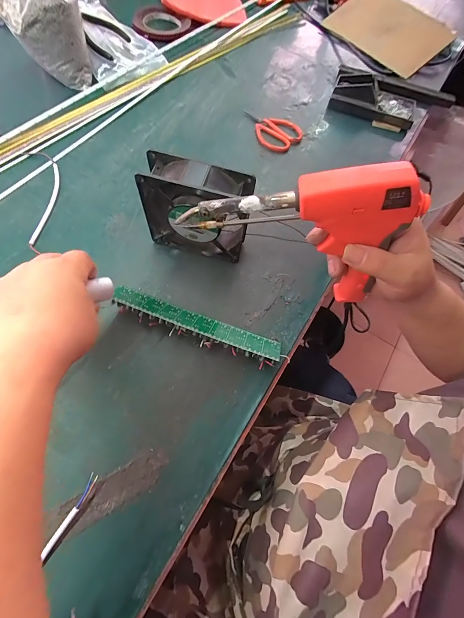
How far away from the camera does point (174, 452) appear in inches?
11.79

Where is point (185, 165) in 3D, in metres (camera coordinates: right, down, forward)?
(-0.048, -0.150, 0.307)

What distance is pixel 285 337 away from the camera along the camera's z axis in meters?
0.364

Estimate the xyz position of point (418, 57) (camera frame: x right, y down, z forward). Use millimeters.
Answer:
(459, -619, 728)

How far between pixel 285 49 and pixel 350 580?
0.842m

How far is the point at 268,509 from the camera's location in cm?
31.5

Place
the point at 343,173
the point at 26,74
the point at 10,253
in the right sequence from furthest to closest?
the point at 26,74
the point at 10,253
the point at 343,173

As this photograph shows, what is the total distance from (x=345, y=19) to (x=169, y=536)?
0.944 meters

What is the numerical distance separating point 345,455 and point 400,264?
18.5 cm

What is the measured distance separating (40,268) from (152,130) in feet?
1.288

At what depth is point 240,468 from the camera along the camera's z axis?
1.360 ft

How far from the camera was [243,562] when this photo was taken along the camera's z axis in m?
0.311

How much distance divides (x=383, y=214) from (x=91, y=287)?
0.260 metres

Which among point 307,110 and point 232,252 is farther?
point 307,110

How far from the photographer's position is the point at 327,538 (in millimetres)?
240

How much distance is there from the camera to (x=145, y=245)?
1.307ft

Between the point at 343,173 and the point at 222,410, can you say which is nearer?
the point at 343,173

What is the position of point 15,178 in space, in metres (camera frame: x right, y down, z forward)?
(-0.314, -0.190, 0.430)

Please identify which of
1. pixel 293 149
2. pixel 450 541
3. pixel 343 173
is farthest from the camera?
pixel 293 149

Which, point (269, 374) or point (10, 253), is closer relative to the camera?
point (269, 374)

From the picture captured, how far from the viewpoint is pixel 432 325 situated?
32.3cm

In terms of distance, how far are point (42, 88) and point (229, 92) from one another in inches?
14.44

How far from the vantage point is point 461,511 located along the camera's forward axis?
7.21 inches
